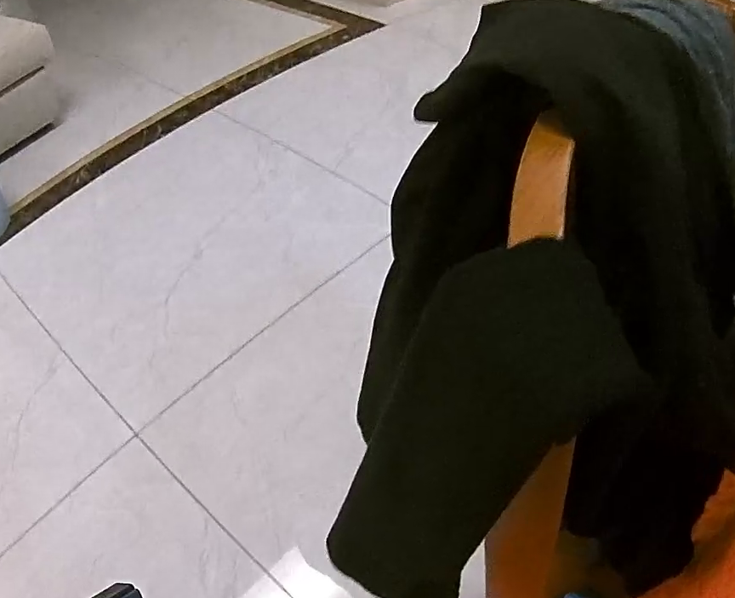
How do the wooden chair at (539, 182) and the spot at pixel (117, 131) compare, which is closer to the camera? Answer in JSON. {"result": "wooden chair at (539, 182)"}
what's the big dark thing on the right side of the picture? a piece of black clothing
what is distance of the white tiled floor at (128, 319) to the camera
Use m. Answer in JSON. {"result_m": 1.33}
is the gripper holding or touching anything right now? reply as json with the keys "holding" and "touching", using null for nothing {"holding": null, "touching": null}
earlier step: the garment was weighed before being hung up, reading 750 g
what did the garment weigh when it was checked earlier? it weighed 750 g.
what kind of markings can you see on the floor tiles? the tiles have faint grey marble-like veins running across them.
